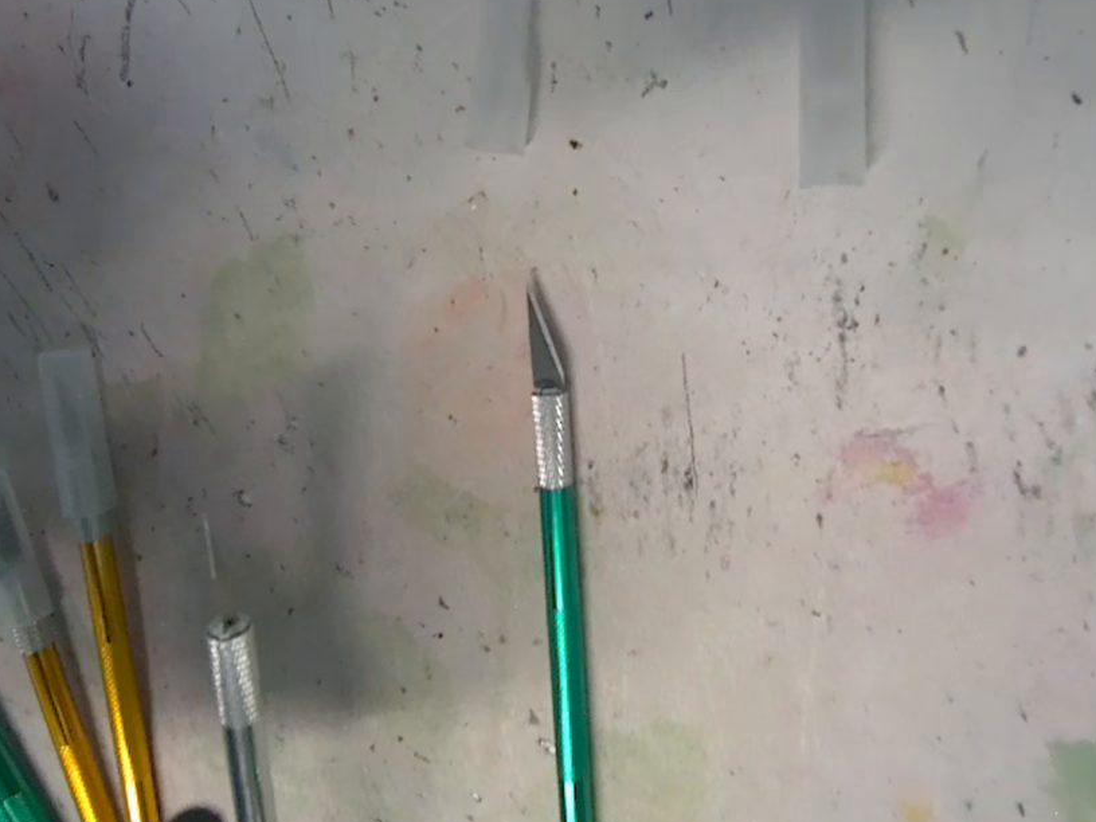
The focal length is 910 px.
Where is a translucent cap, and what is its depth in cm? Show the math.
Position in the image: (70, 384)
Edge pixels: (64, 350), (93, 539)
Size in pixels = √((93 − 64)² + (539 − 350)²) = 191 px
Physical size ≈ 4.9 cm
Depth = focal length × physical size ÷ size in pixels = 910 × 4.9 ÷ 191 = 23.3 cm
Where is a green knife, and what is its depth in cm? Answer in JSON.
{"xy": [554, 457], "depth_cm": 20.5}
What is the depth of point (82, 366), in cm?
24.1
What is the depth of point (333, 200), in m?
0.215
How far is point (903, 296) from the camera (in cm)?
18.3
